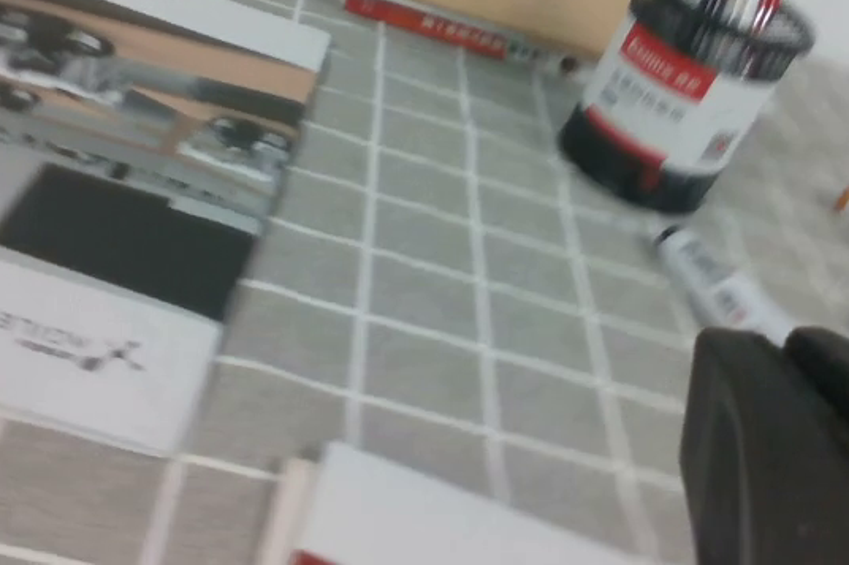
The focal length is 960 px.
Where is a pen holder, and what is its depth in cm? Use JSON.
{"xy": [683, 98], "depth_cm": 44.7}
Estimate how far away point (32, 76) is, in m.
0.385
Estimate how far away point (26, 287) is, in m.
0.293
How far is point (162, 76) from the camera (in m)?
0.418
